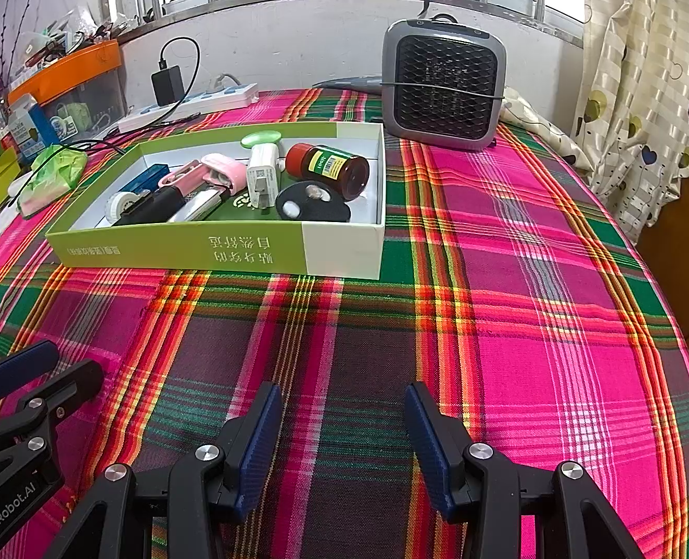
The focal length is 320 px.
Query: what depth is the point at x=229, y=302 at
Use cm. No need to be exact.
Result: 16
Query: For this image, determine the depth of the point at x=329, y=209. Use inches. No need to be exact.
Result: 7
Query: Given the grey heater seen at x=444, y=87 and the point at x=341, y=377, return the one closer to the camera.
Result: point at x=341, y=377
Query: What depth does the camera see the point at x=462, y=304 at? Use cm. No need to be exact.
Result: 16
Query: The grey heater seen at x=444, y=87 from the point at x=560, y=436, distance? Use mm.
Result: 284
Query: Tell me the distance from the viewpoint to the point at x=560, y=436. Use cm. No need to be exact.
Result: 10
